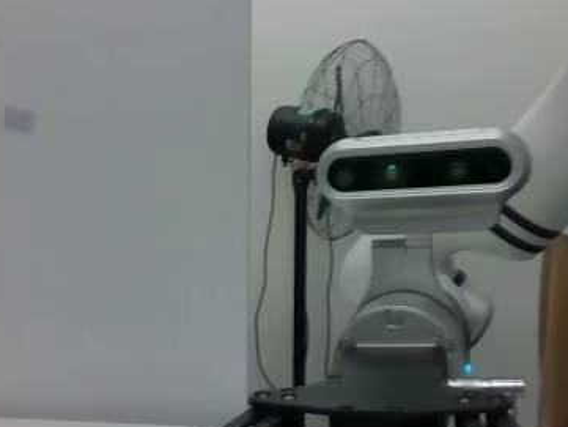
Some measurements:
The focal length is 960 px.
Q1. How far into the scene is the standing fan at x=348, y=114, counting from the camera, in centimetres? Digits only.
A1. 252.6

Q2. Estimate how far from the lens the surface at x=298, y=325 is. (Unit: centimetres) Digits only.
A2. 267.4

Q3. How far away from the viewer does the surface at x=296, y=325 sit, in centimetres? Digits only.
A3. 267.8

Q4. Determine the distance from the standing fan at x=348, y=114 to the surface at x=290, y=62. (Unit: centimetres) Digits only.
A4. 20.4

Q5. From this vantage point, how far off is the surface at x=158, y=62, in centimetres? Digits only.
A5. 80.8

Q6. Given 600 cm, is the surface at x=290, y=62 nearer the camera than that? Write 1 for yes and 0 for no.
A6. 1

